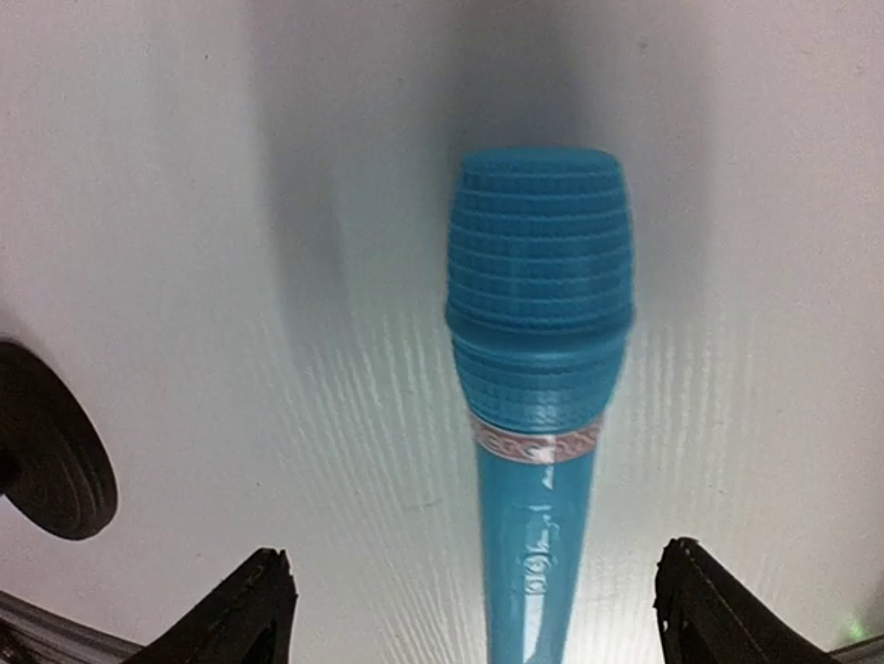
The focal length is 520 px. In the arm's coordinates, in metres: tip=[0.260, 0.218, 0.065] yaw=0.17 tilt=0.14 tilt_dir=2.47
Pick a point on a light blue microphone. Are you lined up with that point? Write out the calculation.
Light blue microphone: pixel (539, 297)
Going straight down, the gripper lands at: (486, 469)
Error right in the image ≈ 0.011 m
Error up in the image ≈ 0.048 m
Image right, in the arm's axes = (cos(yaw), sin(yaw)) = (cos(0.17), sin(0.17)) = (0.986, 0.169)
Image up, in the arm's axes = (-sin(yaw), cos(yaw)) = (-0.169, 0.986)
Move = error right · image right + error up · image up = 0.011 · (0.986, 0.169) + 0.048 · (-0.169, 0.986) = (0.003, 0.049) m
Target = tip + move = (0.260, 0.218) + (0.003, 0.049) = (0.263, 0.267) m
Length of the move = √(0.003² + 0.049²) = 0.049 m
Lined up (within 0.02 m)? 0.049 ≥ 0.02, so no
